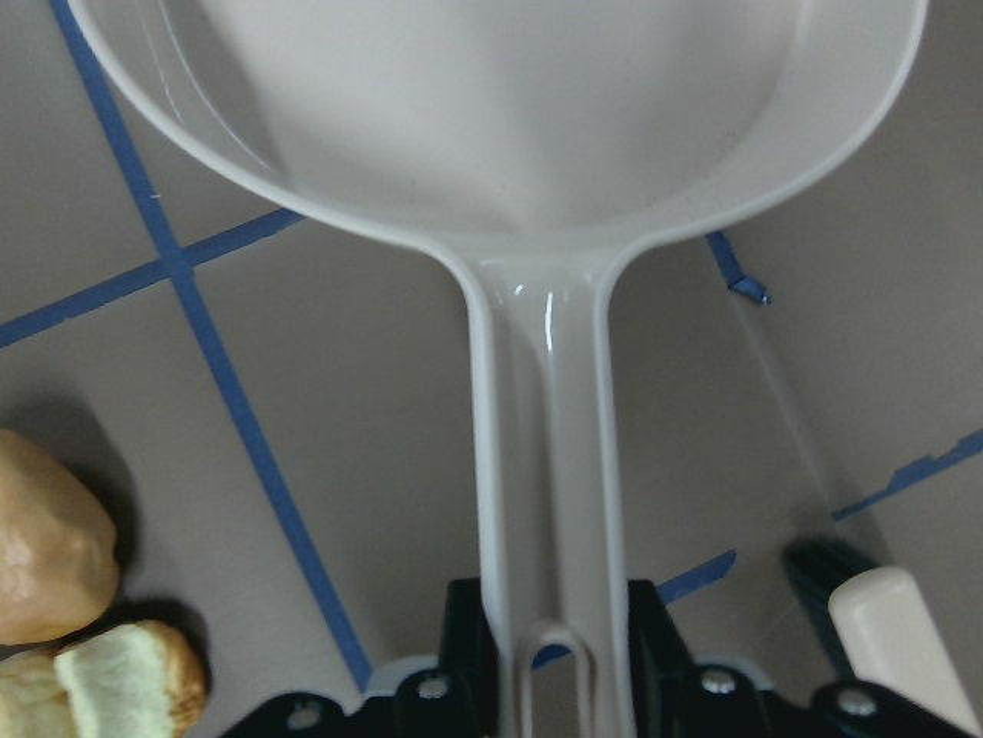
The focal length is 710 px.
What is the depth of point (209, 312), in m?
0.333
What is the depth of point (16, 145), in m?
0.330
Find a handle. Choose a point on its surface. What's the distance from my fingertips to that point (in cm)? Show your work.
Where the fingertips would meet: at (550, 627), depth ≈ 16.0 cm
Handle: at (555, 583), depth ≈ 14.3 cm
Forward = object depth - fingertip depth = 14.3 - 16.0 = -1.7 cm
Right of the fingertips ≈ 0.0 cm
Down from the fingertips ≈ -1.5 cm
Distance = √(forward² + right² + down²) = √((-1.7)² + 0.0² + (-1.5)²) = 2.3 cm
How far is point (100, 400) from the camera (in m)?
0.329
